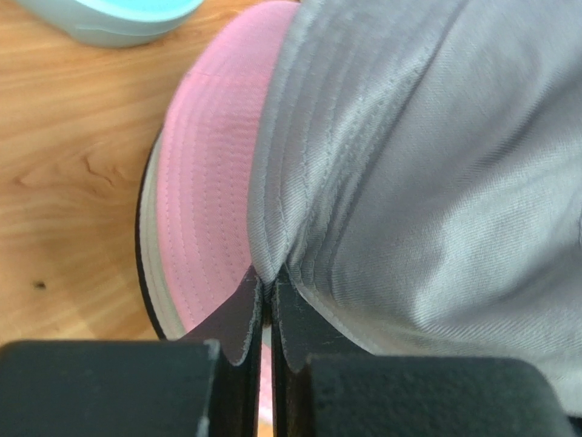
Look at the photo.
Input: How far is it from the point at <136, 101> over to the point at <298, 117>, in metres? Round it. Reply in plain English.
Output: The direct distance between the point at <136, 101> and the point at <298, 117> works out to 0.20 metres.
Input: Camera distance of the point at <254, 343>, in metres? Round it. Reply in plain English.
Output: The camera sees the point at <254, 343> at a depth of 0.08 metres.
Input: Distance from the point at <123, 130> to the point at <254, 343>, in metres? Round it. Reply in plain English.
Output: The actual distance between the point at <254, 343> and the point at <123, 130> is close to 0.24 metres.
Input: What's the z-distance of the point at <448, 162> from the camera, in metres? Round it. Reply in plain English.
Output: Measured from the camera, the point at <448, 162> is 0.13 metres away.
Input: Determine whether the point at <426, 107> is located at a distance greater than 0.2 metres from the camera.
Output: No
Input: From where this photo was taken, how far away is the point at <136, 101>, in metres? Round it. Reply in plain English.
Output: Relative to the camera, the point at <136, 101> sits at a depth of 0.28 metres.
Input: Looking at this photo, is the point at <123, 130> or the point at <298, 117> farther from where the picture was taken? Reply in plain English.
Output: When the point at <123, 130> and the point at <298, 117> are compared by camera distance, the farther is the point at <123, 130>.
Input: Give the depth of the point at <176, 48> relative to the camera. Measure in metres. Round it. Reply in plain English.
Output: The image puts the point at <176, 48> at a depth of 0.31 metres.
